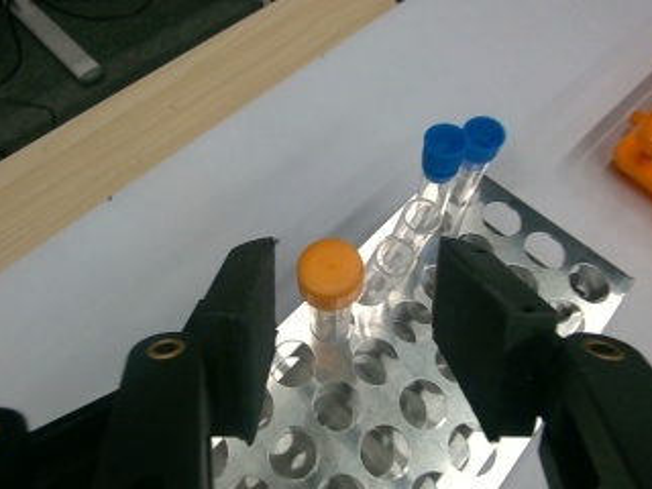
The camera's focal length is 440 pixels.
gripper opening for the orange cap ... 2.0 centimetres.
